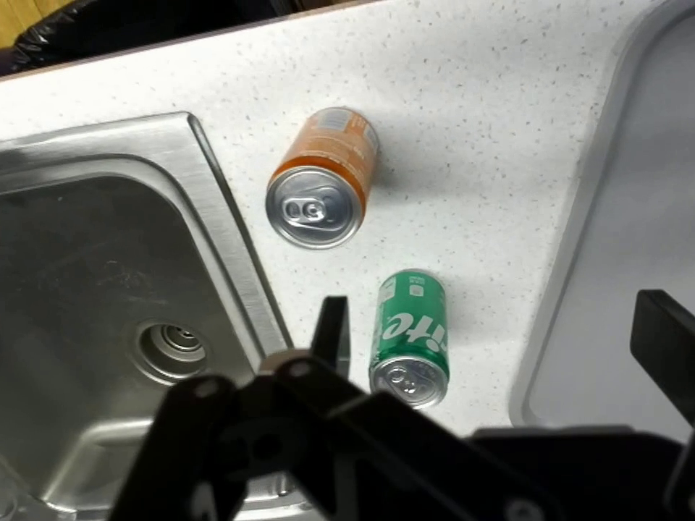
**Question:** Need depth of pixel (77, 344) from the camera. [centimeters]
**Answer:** roughly 71.2 centimeters

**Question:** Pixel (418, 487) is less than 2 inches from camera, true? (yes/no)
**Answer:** no

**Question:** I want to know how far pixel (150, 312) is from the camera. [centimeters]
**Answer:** roughly 67.6 centimeters

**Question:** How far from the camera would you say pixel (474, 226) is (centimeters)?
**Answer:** roughly 40.4 centimeters

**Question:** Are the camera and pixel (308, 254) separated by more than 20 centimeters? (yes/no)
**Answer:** yes

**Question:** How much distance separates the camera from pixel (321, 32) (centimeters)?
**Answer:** roughly 34.3 centimeters

